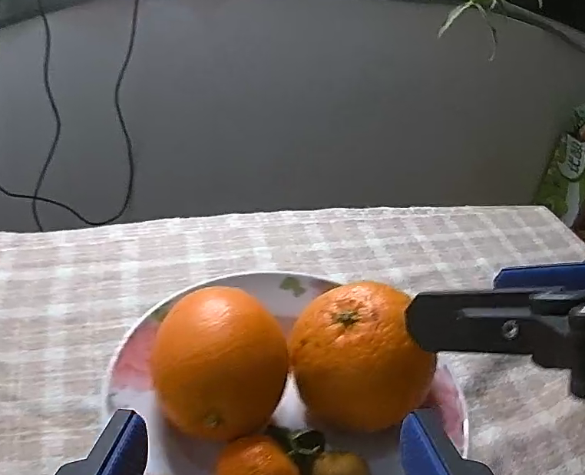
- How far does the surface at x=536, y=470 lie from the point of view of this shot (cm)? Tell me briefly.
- The camera sees the surface at x=536, y=470 at a depth of 22.0 cm.
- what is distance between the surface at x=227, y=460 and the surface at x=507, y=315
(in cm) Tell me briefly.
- The surface at x=227, y=460 and the surface at x=507, y=315 sit about 12.7 cm from each other.
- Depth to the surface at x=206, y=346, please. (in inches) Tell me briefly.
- Seen from the camera, the surface at x=206, y=346 lies at a depth of 7.4 in.
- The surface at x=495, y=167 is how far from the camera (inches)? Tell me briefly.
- From where the picture was taken, the surface at x=495, y=167 is about 33.8 in away.
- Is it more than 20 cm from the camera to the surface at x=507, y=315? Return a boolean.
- false
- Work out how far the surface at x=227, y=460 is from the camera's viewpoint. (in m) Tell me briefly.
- The distance from the camera to the surface at x=227, y=460 is 0.178 m.
